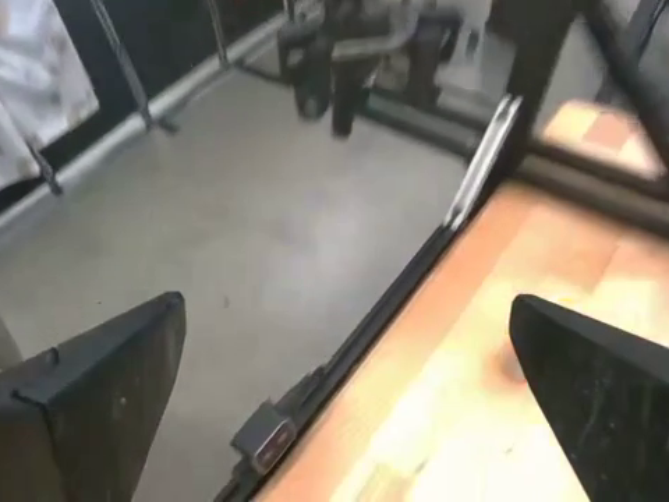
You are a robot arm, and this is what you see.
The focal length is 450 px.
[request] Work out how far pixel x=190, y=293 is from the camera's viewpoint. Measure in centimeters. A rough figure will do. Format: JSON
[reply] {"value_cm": 144}
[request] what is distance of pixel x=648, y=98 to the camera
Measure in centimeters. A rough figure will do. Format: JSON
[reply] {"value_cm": 45}
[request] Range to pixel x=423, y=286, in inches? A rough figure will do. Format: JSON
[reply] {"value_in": 20}
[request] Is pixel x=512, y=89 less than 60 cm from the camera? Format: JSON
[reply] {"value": true}
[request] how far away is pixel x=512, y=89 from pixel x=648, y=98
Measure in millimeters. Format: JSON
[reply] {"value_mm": 123}
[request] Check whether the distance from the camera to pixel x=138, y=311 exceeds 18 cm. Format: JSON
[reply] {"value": false}
